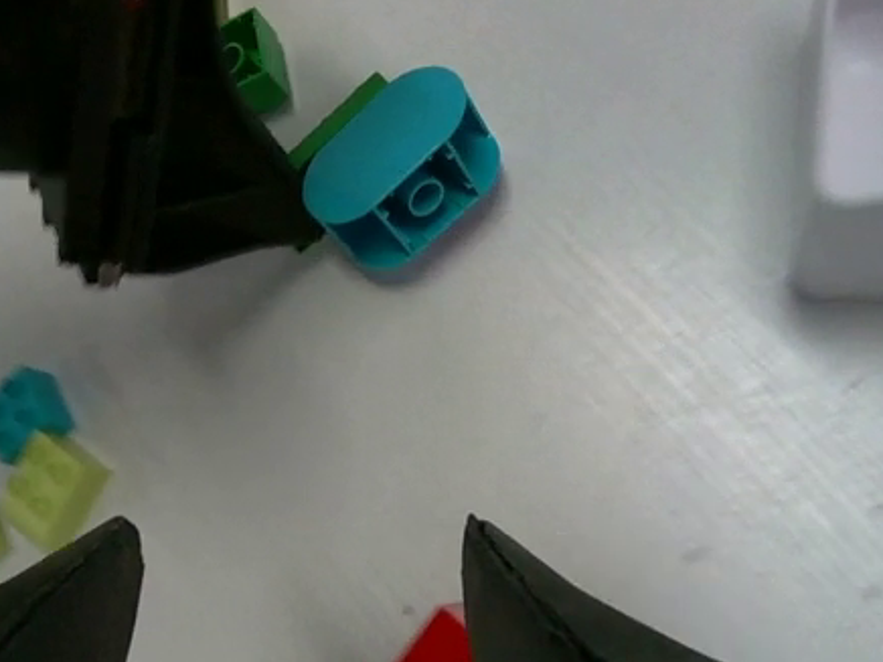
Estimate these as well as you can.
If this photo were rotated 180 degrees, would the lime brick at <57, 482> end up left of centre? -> no
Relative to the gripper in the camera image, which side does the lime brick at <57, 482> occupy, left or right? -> left
